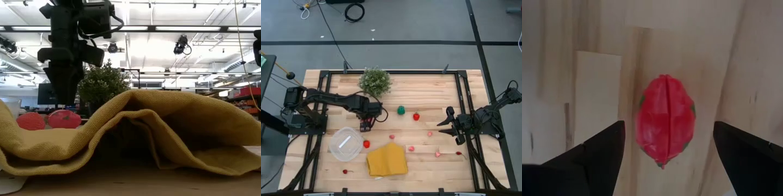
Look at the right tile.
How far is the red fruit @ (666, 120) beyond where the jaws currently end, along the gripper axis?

0.008 m.

